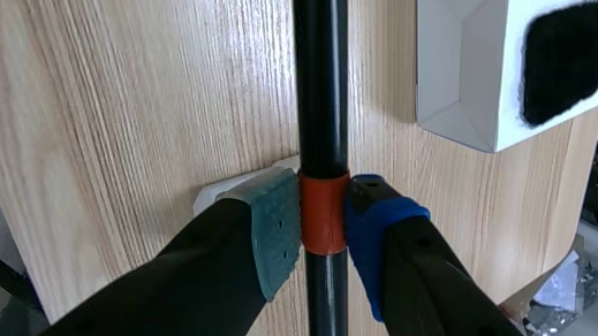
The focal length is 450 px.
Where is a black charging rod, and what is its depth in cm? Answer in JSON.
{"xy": [320, 40], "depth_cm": 10.1}
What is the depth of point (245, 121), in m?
0.27
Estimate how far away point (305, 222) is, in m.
0.12
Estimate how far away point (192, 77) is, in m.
0.25
